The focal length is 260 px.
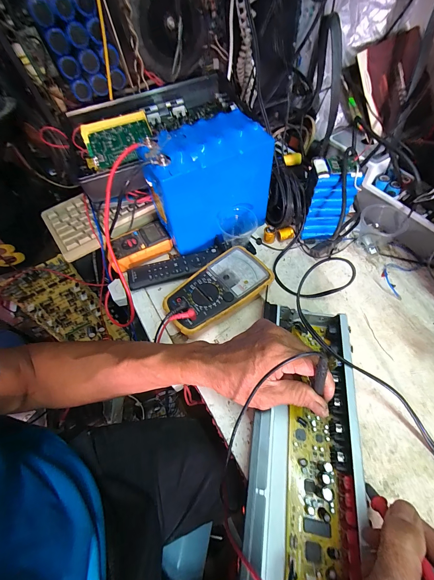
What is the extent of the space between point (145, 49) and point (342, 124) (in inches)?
16.19

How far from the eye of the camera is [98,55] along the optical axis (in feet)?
1.59

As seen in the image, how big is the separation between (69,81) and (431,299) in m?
0.76

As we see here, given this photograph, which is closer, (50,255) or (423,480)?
(423,480)

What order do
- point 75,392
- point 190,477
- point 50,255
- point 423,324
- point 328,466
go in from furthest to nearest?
1. point 50,255
2. point 190,477
3. point 423,324
4. point 75,392
5. point 328,466

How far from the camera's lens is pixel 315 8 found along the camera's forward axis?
17.51 inches

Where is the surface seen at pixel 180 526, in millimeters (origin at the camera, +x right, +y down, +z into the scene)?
(-61, 395, 431)

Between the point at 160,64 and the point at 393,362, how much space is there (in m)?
0.70

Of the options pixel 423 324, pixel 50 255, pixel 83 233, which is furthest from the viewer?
pixel 50 255

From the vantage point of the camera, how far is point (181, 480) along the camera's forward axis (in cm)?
43.8

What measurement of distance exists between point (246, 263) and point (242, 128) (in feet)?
0.63

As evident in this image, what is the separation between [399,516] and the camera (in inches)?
8.01

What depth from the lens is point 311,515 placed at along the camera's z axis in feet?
0.86

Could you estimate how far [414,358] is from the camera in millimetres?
350

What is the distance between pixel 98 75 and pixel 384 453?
773mm

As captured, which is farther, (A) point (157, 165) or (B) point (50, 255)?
(B) point (50, 255)

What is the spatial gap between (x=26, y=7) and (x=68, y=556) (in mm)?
820

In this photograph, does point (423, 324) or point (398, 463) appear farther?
point (423, 324)

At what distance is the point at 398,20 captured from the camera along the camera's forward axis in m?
0.43

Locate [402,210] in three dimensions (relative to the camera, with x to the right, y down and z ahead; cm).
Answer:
(30.3, -12.9, 42.1)

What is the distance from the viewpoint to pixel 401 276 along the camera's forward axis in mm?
419

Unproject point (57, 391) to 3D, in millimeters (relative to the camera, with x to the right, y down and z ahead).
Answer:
(-202, 129, 326)

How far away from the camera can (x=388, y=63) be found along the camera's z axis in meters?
0.42
